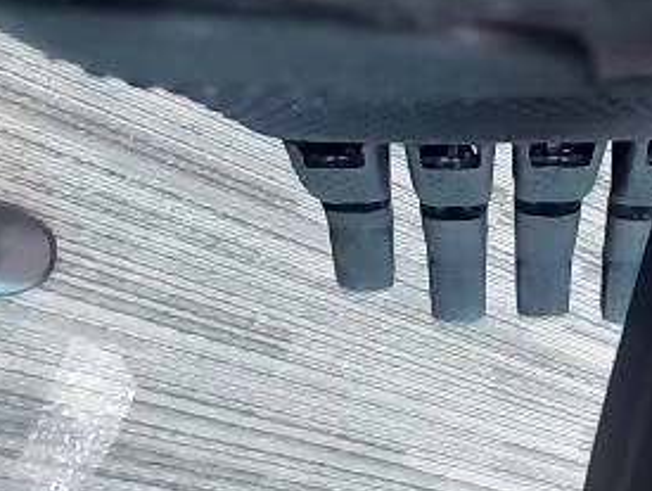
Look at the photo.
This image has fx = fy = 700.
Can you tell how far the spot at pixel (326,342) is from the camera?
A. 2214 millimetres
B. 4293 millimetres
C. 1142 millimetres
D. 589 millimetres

D.

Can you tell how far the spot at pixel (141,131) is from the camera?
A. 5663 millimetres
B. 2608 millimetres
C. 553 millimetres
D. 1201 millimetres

C.

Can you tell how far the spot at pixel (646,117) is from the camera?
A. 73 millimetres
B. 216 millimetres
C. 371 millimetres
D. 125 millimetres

A.

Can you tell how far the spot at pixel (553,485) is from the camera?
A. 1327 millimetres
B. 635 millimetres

B.

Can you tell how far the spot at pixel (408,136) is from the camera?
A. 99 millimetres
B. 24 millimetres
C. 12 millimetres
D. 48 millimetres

A.

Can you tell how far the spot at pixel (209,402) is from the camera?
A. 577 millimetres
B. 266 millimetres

A.

